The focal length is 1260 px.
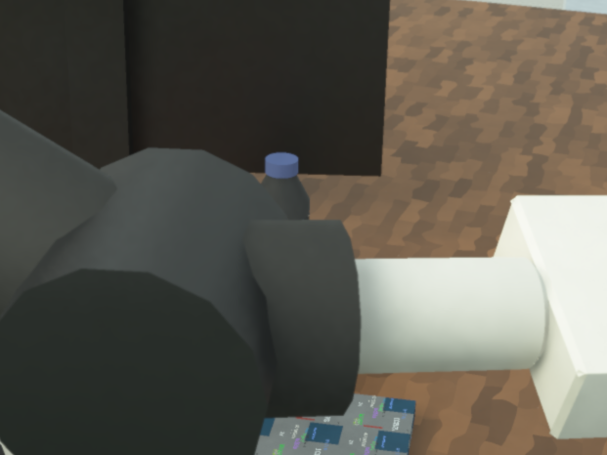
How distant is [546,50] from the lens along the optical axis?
1910 mm

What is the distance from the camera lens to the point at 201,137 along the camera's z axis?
48.99 inches

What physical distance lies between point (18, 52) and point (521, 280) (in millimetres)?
837

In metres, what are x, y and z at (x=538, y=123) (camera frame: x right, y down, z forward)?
(0.300, -0.133, 1.621)

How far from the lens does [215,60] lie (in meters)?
1.21

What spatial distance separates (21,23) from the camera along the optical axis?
3.934 ft

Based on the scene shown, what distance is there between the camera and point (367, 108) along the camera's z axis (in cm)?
122.8

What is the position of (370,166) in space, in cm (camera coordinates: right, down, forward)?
(6.7, -6.1, 125.4)

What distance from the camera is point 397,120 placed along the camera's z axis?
1.62m

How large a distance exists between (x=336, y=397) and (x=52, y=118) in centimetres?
84.3

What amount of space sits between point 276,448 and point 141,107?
431 millimetres

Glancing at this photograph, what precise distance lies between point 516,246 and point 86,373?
0.19 metres

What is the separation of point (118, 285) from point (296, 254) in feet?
0.25

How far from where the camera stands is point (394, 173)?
1.46m

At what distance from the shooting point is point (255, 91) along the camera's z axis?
4.012 ft

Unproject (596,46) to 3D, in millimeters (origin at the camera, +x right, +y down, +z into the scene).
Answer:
(448, -277, 1933)

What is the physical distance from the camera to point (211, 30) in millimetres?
1198
